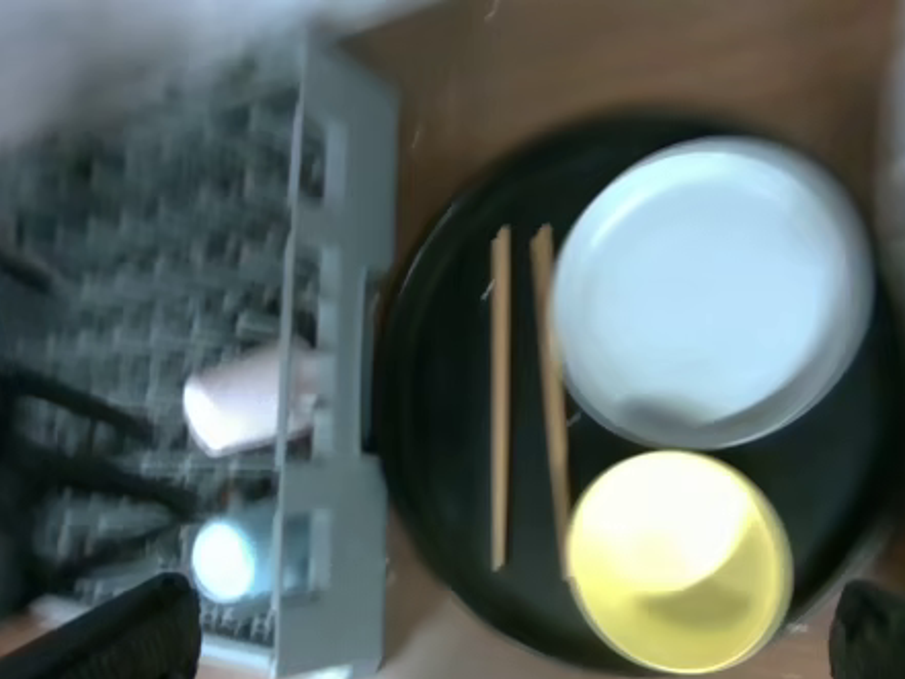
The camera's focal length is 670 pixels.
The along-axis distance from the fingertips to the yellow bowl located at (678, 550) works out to twenty-five centimetres.
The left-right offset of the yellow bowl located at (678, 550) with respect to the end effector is ten centimetres to the right.
